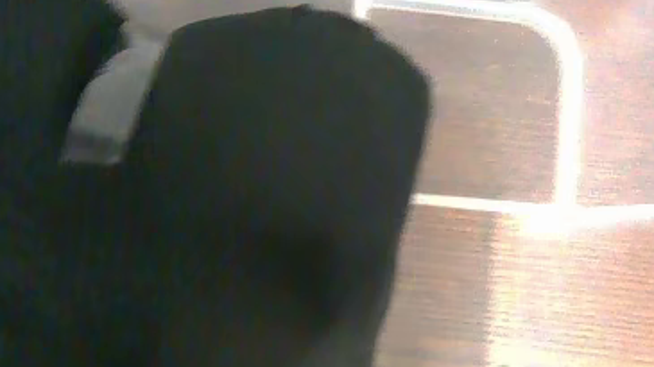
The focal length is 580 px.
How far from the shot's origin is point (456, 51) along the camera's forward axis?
204mm

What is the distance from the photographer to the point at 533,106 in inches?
7.88

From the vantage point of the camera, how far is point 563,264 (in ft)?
0.626

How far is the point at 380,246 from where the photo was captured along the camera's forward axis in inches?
7.18

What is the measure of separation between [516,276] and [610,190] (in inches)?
1.79

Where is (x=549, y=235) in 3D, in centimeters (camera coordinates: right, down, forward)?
(7.6, 1.8, 19.2)

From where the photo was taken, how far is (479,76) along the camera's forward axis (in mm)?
202

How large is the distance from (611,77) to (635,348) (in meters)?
0.095

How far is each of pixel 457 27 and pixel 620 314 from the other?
115 mm

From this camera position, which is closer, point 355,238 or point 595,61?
point 355,238

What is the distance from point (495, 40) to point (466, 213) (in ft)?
0.209

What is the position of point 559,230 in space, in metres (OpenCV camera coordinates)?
(0.080, 0.016, 0.193)

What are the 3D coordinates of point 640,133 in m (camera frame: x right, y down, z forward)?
(0.112, -0.018, 0.198)

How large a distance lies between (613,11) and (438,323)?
5.13 inches

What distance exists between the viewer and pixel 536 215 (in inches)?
7.63

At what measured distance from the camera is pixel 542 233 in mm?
193

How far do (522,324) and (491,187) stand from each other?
4.8 cm

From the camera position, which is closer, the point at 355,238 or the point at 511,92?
the point at 355,238

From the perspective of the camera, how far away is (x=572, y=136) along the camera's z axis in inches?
7.80

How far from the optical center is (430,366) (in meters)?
0.185
